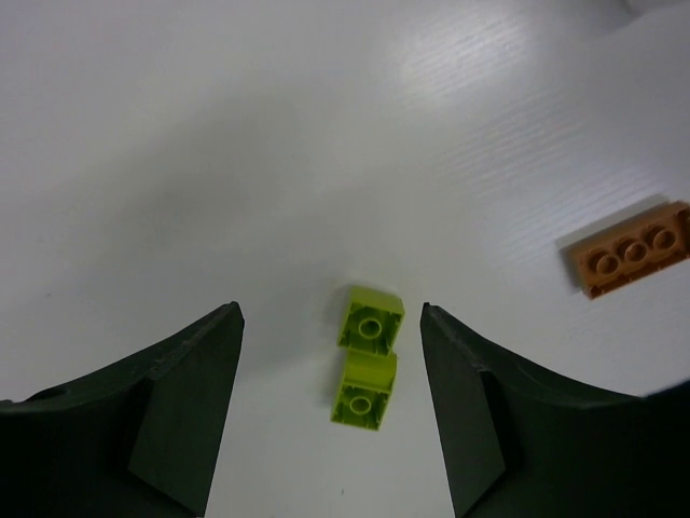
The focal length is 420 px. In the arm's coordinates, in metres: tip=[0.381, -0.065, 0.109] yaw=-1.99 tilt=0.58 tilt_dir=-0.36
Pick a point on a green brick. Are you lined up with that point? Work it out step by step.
Green brick: at (368, 380)
Going straight down, the gripper lands at: (342, 241)
Gap right in the picture ≈ 0.016 m
Gap up in the picture ≈ -0.083 m
Picture right, in the arm's axes = (cos(yaw), sin(yaw)) = (cos(-1.99), sin(-1.99)) = (-0.407, -0.913)
Picture up, in the arm's axes = (-sin(yaw), cos(yaw)) = (0.913, -0.407)
Move = gap right × picture right + gap up × picture up = 0.016 × (-0.407, -0.913) + (-0.083) × (0.913, -0.407) = (-0.082, 0.019) m
Target = tip + move = (0.381, -0.065) + (-0.082, 0.019) = (0.299, -0.046) m
Distance to move = √((-0.082)² + 0.019²) = 0.084 m
Lined up (within 0.02 m)? 0.084 ≥ 0.02, so no
